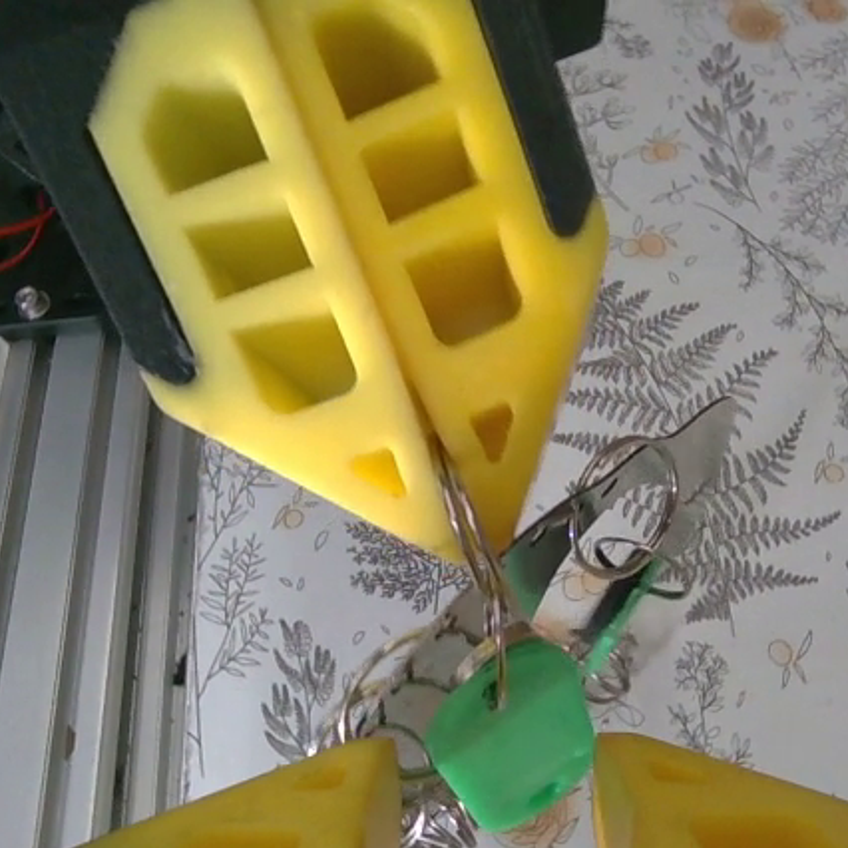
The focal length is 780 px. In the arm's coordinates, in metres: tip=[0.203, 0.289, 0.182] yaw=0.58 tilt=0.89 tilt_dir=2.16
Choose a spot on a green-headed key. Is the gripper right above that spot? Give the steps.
Green-headed key: at (512, 741)
Where the gripper would land: (497, 777)
Error right in the image ≈ 0.002 m
Error up in the image ≈ 0.005 m
Image right, in the arm's axes = (cos(yaw), sin(yaw)) = (cos(0.58), sin(0.58)) = (0.836, 0.548)
Image up, in the arm's axes = (-sin(yaw), cos(yaw)) = (-0.548, 0.836)
Move = error right × image right + error up × image up = 0.002 × (0.836, 0.548) + 0.005 × (-0.548, 0.836) = (-0.001, 0.005) m
Target = tip + move = (0.203, 0.289) + (-0.001, 0.005) = (0.202, 0.294) m
Distance to move = √((-0.001)² + 0.005²) = 0.005 m
Lined up (within 0.02 m)? 0.005 < 0.02, so yes
